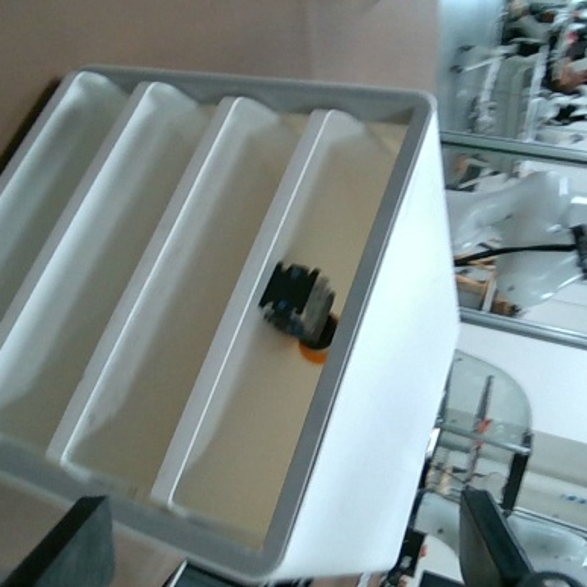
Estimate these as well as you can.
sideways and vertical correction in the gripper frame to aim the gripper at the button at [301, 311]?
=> 0.005 m left, 0.030 m up
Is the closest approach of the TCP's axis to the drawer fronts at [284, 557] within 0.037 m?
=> no
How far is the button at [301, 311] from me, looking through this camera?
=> approx. 0.341 m
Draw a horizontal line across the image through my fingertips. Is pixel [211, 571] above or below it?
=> below
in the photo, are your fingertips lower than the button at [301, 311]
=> yes
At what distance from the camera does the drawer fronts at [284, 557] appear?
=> approx. 0.254 m
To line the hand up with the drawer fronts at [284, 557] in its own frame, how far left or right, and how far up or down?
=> 0.008 m left, 0.064 m down
